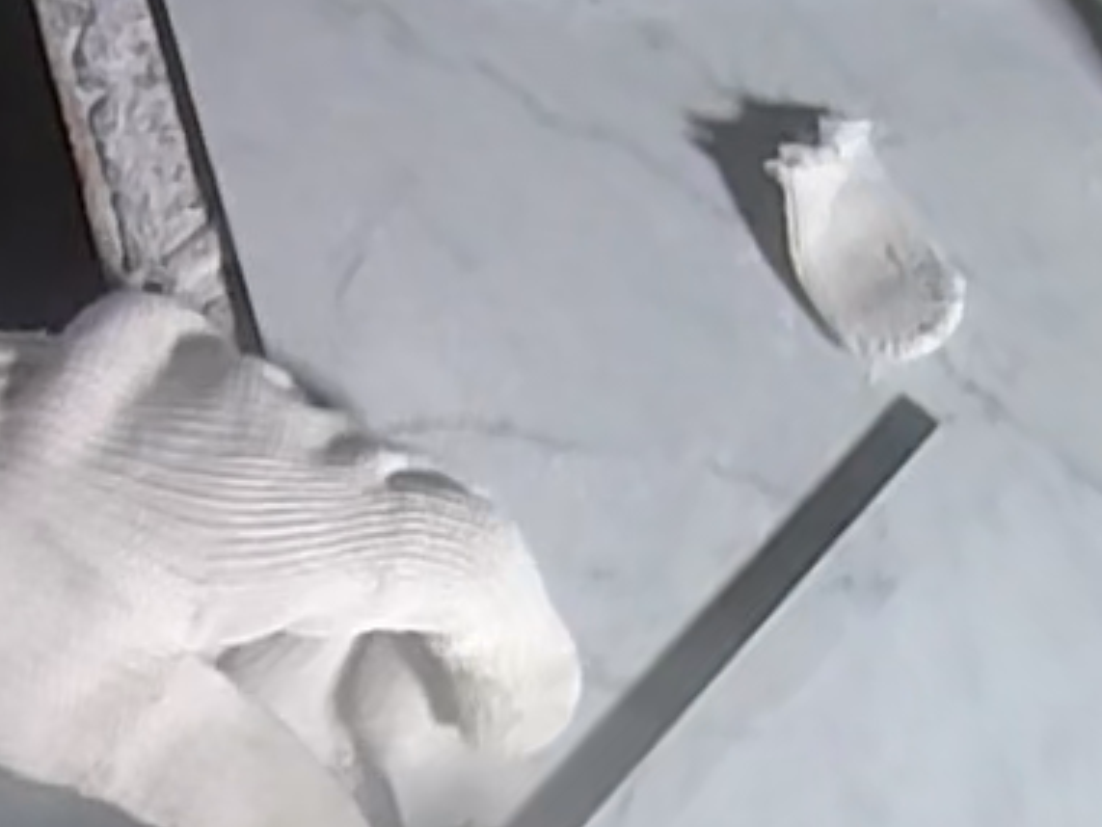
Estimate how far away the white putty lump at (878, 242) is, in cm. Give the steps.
Endpoints: (794, 140), (925, 357)
Actual size ≈ 5.8 cm
Size in pixels = √((925 − 794)² + (357 − 140)²) = 253 px
Focal length ≈ 1620 px
Depth = focal length × actual size ÷ size in pixels = 1620 × 5.8 ÷ 253 = 37.1 cm
